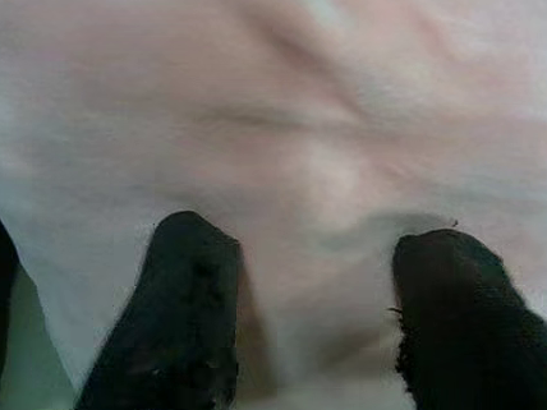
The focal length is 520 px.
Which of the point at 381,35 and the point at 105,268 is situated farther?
the point at 105,268

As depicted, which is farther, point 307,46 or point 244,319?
point 244,319

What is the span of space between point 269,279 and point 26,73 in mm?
62

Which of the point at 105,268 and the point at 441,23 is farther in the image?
the point at 105,268

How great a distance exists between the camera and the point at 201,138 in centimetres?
9.9

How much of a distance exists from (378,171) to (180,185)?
3.9 cm

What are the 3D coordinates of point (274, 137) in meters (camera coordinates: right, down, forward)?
(0.000, -0.013, 0.098)

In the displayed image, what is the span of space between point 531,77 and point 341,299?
0.193 feet

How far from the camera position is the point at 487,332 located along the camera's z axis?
0.069 meters

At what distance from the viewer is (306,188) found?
101 millimetres

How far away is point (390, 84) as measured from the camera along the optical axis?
3.66 inches

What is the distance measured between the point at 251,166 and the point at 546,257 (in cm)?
7.2

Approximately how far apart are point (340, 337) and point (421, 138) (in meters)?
0.049

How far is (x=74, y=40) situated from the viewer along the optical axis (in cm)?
9.2

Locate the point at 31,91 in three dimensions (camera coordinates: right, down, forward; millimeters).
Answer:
(-46, -21, 97)

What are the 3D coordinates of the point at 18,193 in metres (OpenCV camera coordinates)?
(-0.055, -0.002, 0.111)

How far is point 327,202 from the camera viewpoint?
102mm

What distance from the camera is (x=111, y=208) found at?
0.109 m

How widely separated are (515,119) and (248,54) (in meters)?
0.053

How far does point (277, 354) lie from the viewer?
0.119 meters

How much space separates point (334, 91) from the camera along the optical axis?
9.4 cm
